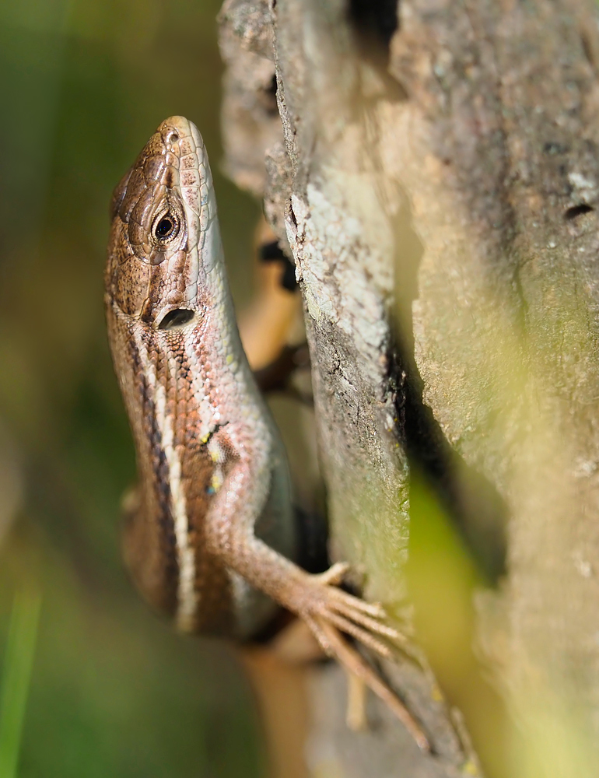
Compare the depth of the surface at x=219, y=462 and the surface at x=425, y=247. Which is farther?
The surface at x=219, y=462 is deeper.
Between the surface at x=287, y=9 and the lizard at x=207, y=429, which is further from where the shot was taken?
That's the lizard at x=207, y=429.
In this picture, how far from the camera is the surface at x=446, y=27?
It's about 1.6 inches away.
How long would a straight line from the surface at x=446, y=27 to the lizard at x=207, y=429 be?
It comes to 1.3 inches.
What's the length of the vector from the surface at x=425, y=247 to the surface at x=287, y=9?
~0.6 inches
